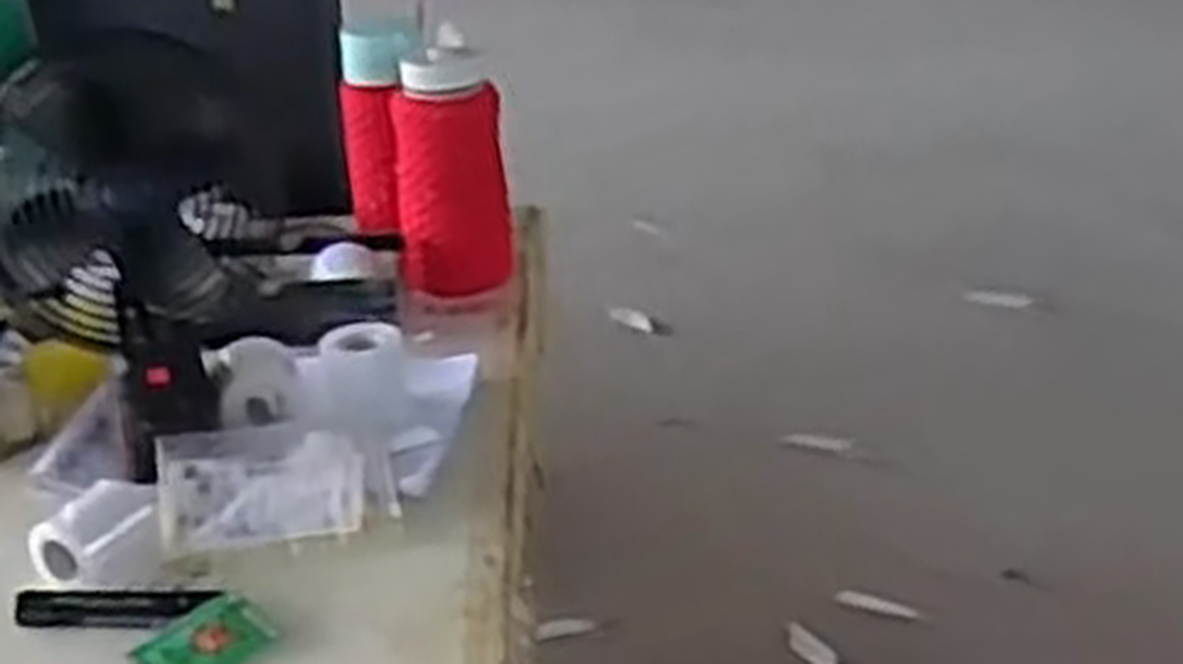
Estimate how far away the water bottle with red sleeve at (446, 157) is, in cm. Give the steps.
Edge pixels: (441, 48), (461, 299)
True size ≈ 22.8 cm
Size in the image = sqrt((461 - 441)^2 + (299 - 48)^2) = 252 px
Focal length ≈ 1620 px
Depth = focal length * true size / size in the image = 1620 * 22.8 / 252 = 146.6 cm
